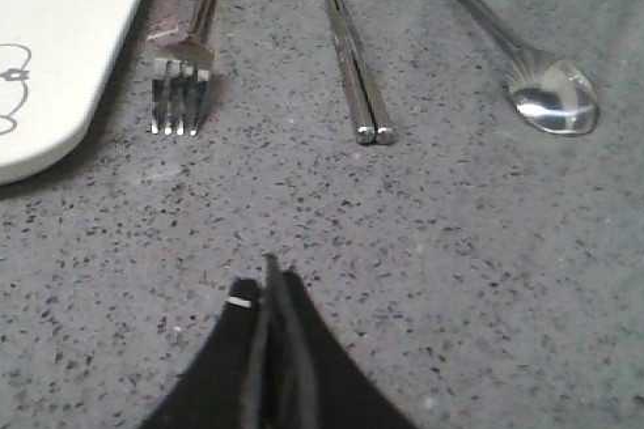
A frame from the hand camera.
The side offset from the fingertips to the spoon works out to 4.6 inches to the right.
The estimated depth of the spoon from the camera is 10.6 inches.
